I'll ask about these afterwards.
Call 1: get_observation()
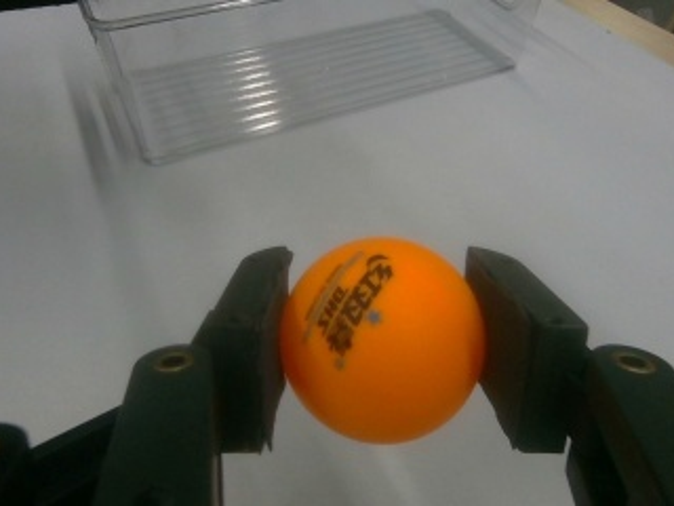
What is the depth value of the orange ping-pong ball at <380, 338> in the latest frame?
0.073 m.
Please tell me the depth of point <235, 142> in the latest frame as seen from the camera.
0.251 m.
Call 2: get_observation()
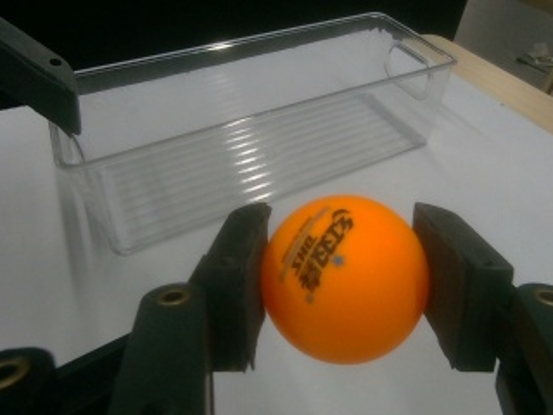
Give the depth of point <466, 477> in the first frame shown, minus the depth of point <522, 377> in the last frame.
0.091 m.
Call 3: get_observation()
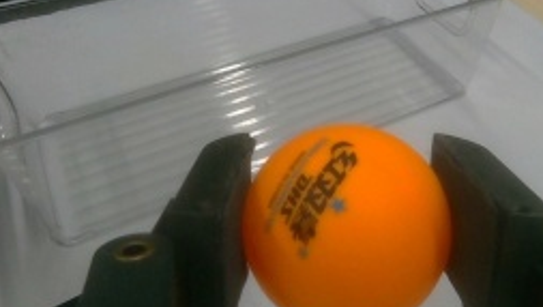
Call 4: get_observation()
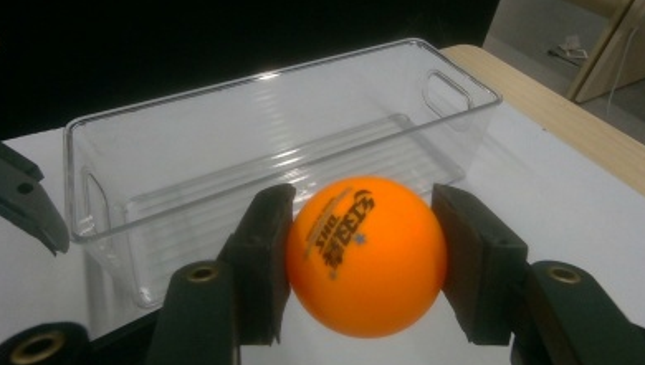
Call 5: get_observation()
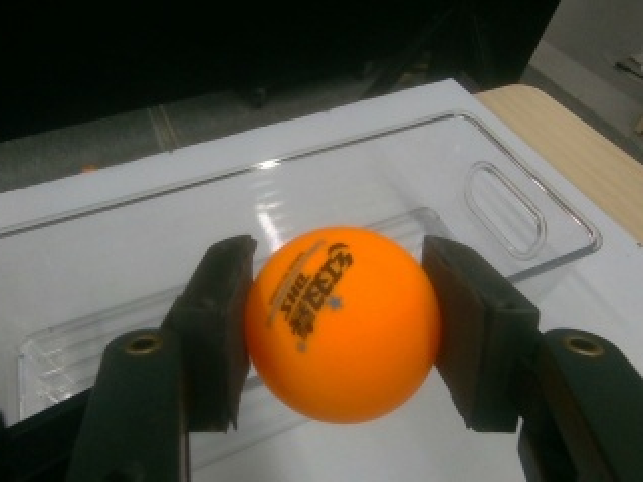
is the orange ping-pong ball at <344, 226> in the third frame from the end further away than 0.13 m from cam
No.
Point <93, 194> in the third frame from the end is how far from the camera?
0.216 m.
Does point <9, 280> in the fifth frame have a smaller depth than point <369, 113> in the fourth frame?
Yes.
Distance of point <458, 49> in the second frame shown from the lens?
0.471 m.
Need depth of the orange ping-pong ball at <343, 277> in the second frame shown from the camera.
0.073 m.
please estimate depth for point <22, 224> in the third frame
0.235 m.
